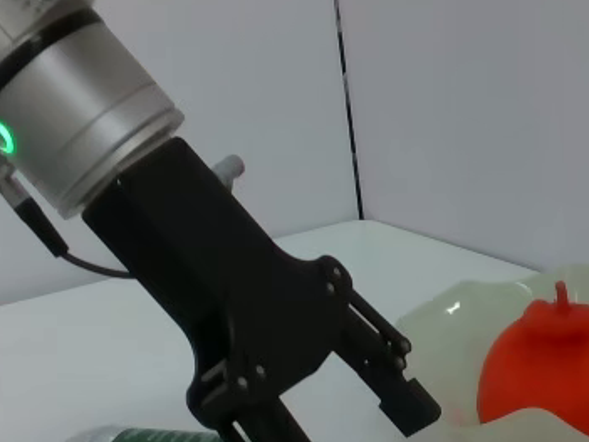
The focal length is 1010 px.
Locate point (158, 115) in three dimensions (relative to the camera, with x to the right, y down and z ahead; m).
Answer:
(-0.043, -0.033, 0.326)

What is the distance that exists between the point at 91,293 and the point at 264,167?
206 mm

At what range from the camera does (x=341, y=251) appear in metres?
0.916

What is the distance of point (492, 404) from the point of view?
49.2 centimetres

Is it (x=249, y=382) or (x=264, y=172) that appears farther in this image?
(x=264, y=172)

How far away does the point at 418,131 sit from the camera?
894 millimetres

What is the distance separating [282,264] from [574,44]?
42.9 centimetres

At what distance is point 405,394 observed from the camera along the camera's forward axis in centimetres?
38.0

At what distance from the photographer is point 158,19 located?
907 millimetres

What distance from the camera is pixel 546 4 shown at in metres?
0.708

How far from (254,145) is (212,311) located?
25.73 inches

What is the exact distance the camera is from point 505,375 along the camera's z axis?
0.491 meters

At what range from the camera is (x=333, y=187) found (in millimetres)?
1008

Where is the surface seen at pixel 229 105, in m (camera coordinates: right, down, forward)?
(-0.060, -0.107, 0.948)

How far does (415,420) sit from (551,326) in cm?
13.1

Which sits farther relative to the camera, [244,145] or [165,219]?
[244,145]

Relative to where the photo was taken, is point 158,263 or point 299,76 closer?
point 158,263

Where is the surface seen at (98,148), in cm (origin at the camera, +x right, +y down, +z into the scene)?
(-6.0, -2.2, 31.6)

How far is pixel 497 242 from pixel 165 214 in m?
0.548

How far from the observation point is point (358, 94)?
3.199 feet

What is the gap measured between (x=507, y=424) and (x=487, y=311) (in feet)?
0.541
